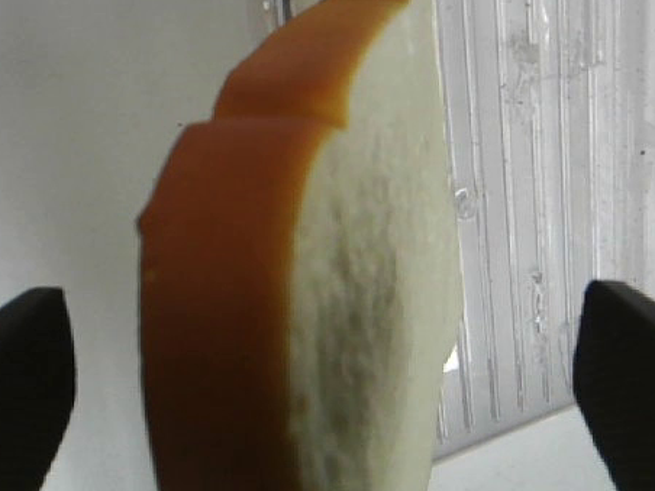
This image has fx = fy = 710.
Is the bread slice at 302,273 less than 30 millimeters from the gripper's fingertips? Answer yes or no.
No.
